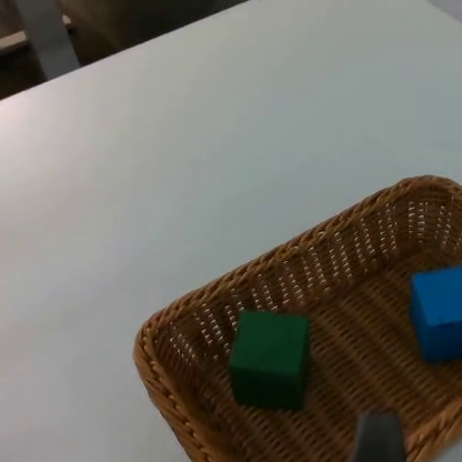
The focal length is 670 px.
Which way should the blue cube at <453, 313> slide to get farther from the centre of the photo, left or right?
Answer: right
A person stands across from the camera looking straight at it. To that person, is the blue cube at <453, 313> on the right or left side of the green cube at <271, 345>?
Answer: left
